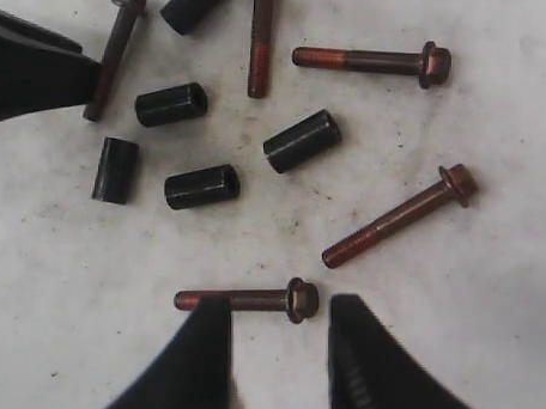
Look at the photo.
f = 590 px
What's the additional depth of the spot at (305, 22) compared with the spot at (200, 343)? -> Approx. 19.2 centimetres
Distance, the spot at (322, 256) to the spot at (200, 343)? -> Approx. 17.8 centimetres
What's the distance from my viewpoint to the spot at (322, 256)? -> Approx. 27.0 centimetres
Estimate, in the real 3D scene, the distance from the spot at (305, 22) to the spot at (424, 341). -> Approx. 16.0 centimetres
